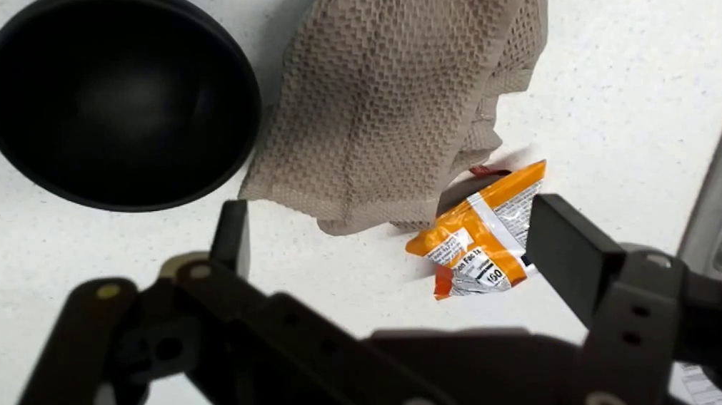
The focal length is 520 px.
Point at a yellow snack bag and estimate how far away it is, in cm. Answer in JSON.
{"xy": [475, 240], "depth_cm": 37.0}
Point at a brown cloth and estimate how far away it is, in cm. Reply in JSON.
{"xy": [418, 42], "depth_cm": 25.9}
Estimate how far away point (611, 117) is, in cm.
37.3
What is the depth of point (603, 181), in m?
0.418
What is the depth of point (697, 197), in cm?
45.6
